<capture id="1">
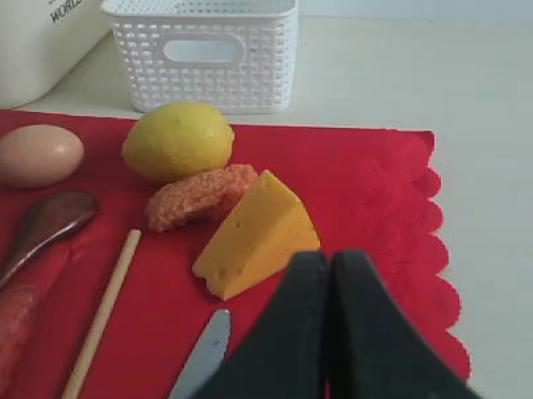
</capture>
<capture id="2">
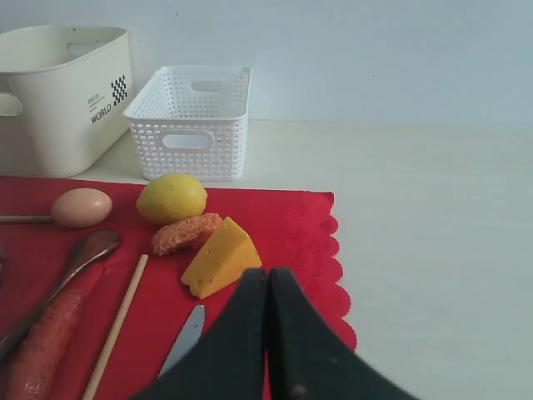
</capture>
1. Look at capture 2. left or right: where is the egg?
Left
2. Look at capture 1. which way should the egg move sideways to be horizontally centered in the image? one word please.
Right
